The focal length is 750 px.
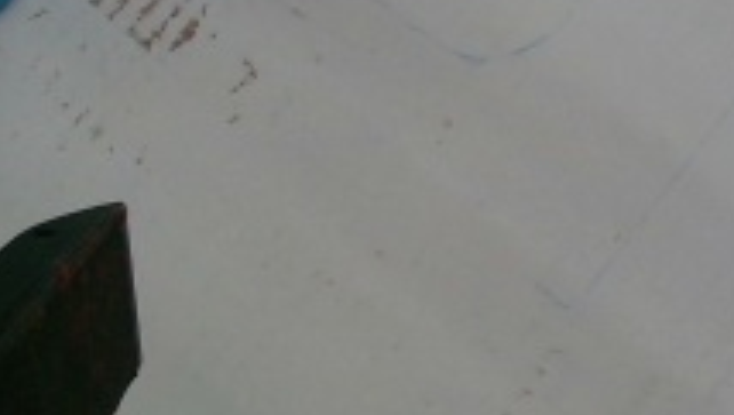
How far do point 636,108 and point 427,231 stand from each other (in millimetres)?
92

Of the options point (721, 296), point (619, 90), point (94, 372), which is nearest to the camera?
point (94, 372)

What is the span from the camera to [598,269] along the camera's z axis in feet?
0.871

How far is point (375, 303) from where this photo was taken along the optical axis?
271 millimetres

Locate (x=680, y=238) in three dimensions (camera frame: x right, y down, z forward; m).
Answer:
(0.113, 0.011, 0.265)

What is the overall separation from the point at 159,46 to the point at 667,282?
216 millimetres

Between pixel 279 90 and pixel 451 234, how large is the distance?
8.8cm

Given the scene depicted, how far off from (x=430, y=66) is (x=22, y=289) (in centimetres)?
23.3

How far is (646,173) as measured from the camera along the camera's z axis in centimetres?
27.1

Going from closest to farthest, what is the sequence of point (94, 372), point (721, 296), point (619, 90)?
point (94, 372)
point (721, 296)
point (619, 90)

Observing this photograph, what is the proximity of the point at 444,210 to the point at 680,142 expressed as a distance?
3.59 inches

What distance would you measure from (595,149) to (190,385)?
172mm

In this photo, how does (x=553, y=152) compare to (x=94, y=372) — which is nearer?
(x=94, y=372)

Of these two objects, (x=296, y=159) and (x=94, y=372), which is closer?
(x=94, y=372)

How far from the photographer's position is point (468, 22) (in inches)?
11.52

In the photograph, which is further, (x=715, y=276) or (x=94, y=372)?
(x=715, y=276)

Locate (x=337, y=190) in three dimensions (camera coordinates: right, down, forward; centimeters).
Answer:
(-1.1, -0.7, 28.2)

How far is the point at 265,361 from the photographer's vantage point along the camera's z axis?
27.1cm

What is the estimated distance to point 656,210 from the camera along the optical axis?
26.8cm

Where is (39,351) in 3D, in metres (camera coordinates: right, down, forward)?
(-0.031, 0.014, 0.071)

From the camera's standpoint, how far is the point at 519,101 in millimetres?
283

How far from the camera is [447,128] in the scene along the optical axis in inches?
11.16

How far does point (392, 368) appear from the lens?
266 millimetres
